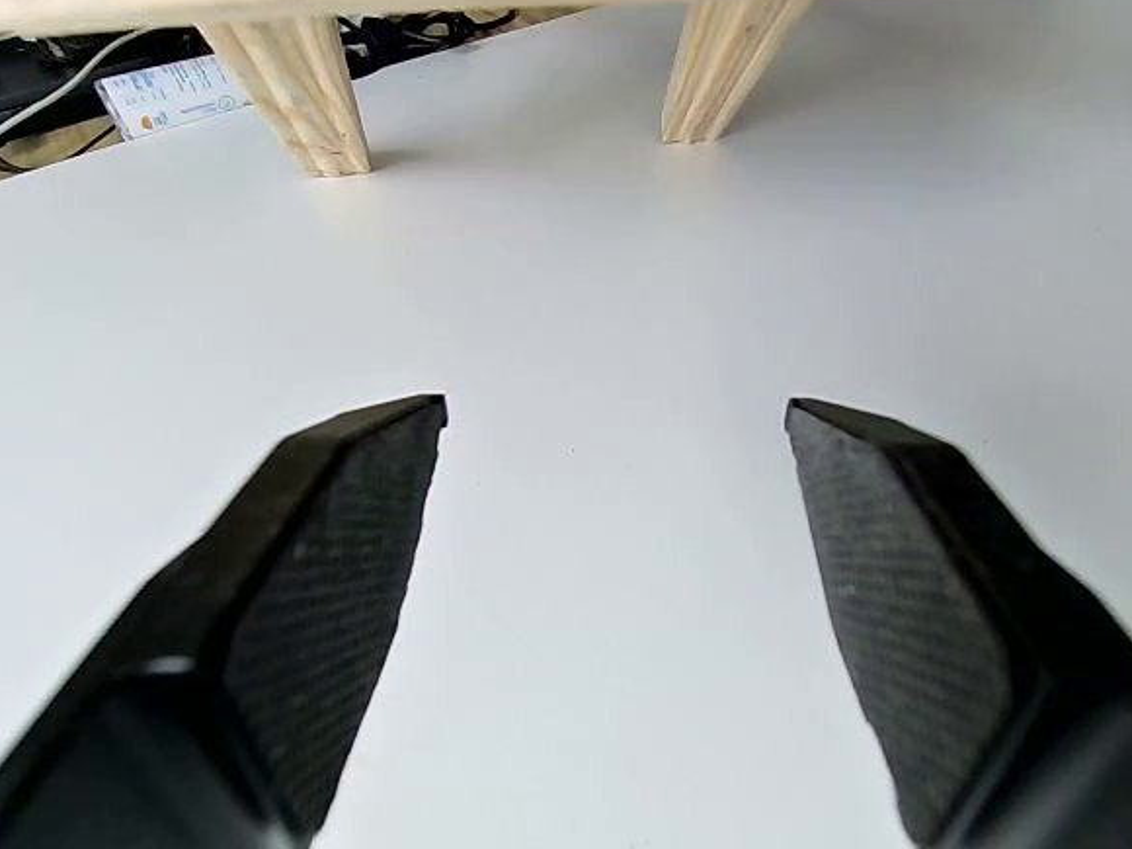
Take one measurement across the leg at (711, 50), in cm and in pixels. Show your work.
True span ~ 4.6 cm
Endpoints: (684, 32), (756, 81)
Apparent span = sqrt((756 - 684)**2 + (81 - 32)**2) = 87 px
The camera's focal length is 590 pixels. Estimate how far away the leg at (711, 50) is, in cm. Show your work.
Depth = focal length * true span / apparent span = 590 * 4.6 / 87 = 31.2 cm
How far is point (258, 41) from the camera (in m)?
0.25
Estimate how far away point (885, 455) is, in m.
0.07
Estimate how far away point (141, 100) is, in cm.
37.7
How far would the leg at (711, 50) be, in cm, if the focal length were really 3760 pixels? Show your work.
Depth = focal length * true span / apparent span = 3760 * 4.6 / 87 = 198.8 cm
